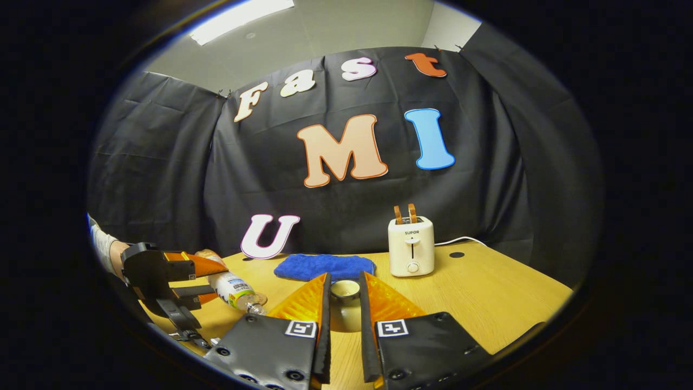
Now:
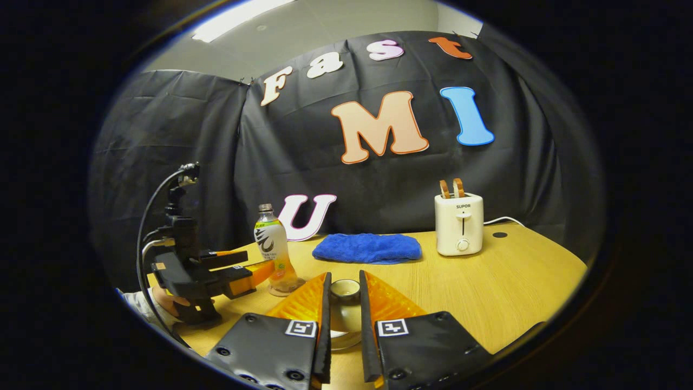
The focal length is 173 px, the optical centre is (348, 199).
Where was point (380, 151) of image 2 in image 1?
[340, 176]
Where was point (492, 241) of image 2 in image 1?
[447, 262]
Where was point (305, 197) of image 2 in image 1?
[270, 217]
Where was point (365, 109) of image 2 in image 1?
[329, 133]
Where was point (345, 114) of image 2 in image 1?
[310, 137]
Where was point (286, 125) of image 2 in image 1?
[255, 144]
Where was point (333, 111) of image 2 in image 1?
[299, 134]
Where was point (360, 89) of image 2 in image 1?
[327, 111]
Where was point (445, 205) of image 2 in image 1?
[396, 231]
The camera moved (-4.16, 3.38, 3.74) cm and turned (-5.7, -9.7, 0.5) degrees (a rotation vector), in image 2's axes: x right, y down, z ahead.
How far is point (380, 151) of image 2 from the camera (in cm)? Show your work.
Match in image 1: (340, 176)
Lens distortion: too large to triangulate
Depth ≈ 67.9 cm
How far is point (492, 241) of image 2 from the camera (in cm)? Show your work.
Match in image 1: (447, 262)
Lens distortion: too large to triangulate
Depth ≈ 37.1 cm
